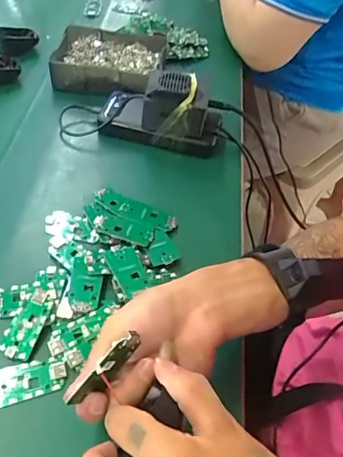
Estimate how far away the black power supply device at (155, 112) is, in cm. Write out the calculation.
Edges: (101, 128), (211, 153)
Physical span ≈ 14.3 cm
Span in the image = sqrt((211 - 101)^2 + (153 - 128)^2) = 113 px
Focal length ≈ 440 px
Distance from the camera = focal length * physical span / span in the image = 440 * 14.3 / 113 = 55.7 cm
